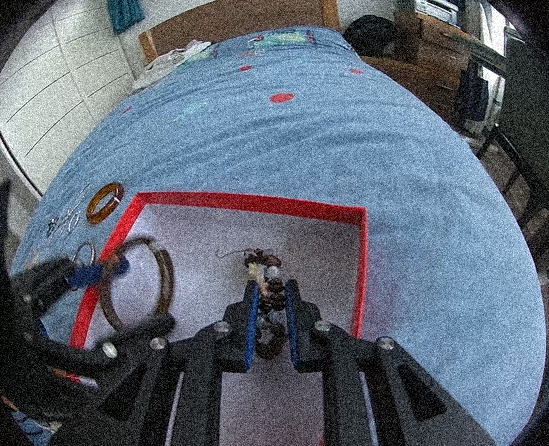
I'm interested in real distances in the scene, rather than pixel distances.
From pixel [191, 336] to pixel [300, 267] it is 3.7 inches.
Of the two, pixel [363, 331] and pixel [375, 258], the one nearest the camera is pixel [363, 331].
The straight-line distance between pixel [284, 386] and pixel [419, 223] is 5.9 inches.
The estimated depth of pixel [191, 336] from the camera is 5.1 inches.
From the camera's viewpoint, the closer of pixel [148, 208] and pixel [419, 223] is pixel [419, 223].
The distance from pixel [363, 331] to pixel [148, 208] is 8.7 inches.
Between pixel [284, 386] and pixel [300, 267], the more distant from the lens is pixel [300, 267].
